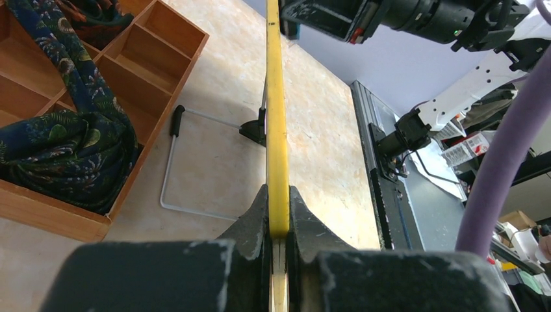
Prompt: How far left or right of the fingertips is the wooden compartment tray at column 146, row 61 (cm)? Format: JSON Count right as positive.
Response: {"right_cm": -19.3}

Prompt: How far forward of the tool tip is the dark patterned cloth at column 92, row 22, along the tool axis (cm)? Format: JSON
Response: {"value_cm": 20.8}

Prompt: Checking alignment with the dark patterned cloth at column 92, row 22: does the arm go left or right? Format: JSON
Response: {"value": "left"}

